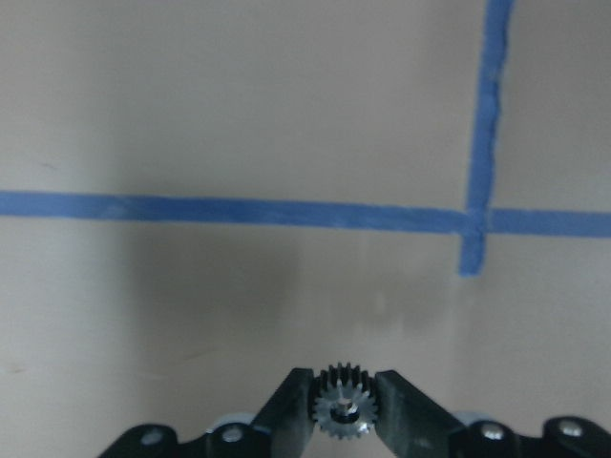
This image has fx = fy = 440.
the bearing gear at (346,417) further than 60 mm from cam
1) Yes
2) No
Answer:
1) Yes
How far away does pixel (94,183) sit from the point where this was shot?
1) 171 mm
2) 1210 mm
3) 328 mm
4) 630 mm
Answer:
1) 171 mm
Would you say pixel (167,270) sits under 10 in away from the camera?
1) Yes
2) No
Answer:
1) Yes
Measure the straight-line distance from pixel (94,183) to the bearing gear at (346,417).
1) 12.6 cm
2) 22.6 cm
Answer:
1) 12.6 cm
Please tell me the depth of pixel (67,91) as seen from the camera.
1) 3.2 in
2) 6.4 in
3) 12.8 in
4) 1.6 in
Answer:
2) 6.4 in
